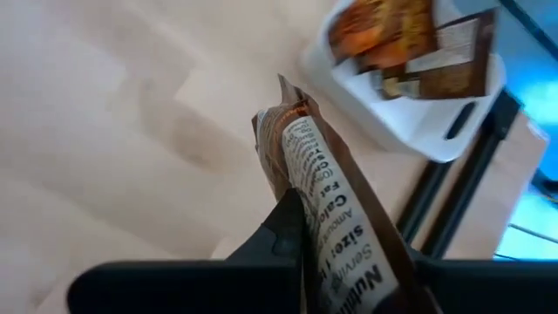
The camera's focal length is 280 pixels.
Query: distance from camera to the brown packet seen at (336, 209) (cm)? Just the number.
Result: 7.6
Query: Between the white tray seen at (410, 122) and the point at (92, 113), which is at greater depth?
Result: white tray seen at (410, 122)
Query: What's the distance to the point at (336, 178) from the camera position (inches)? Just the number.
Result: 3.2
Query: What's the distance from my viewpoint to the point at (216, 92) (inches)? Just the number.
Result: 12.1
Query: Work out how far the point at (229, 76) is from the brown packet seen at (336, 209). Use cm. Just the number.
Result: 26.4
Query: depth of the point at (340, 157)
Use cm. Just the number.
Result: 8.8
